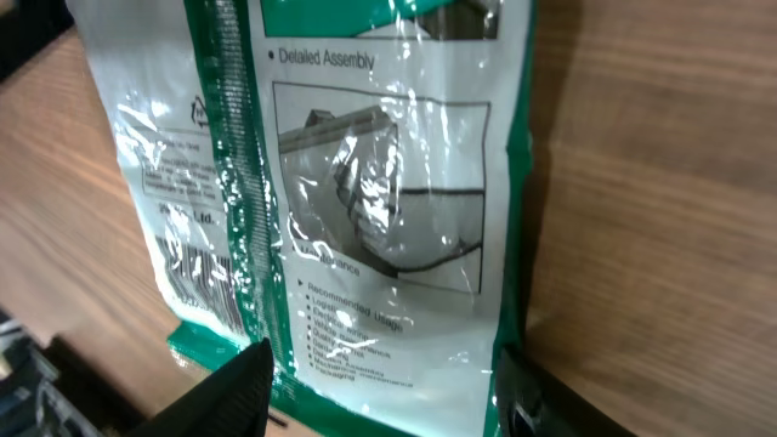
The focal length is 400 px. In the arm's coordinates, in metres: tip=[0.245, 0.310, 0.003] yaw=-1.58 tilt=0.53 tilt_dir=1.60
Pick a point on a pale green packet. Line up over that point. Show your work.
Pale green packet: pixel (366, 91)
Spot straight below the gripper: (399, 341)
Gap right in the picture ≈ -0.011 m
Gap up in the picture ≈ 0.061 m
Picture right, in the arm's axes = (cos(yaw), sin(yaw)) = (cos(-1.58), sin(-1.58)) = (-0.009, -1.000)
Picture up, in the arm's axes = (-sin(yaw), cos(yaw)) = (1.000, -0.009)
Move = gap right · picture right + gap up · picture up = -0.011 · (-0.009, -1.000) + 0.061 · (1.000, -0.009) = (0.061, 0.010) m
Goal = tip + move = (0.245, 0.310) + (0.061, 0.010) = (0.306, 0.320) m
Distance to move = √(0.061² + 0.010²) = 0.062 m
Lined up to begin with (within 0.02 m)? 0.062 ≥ 0.02, so no
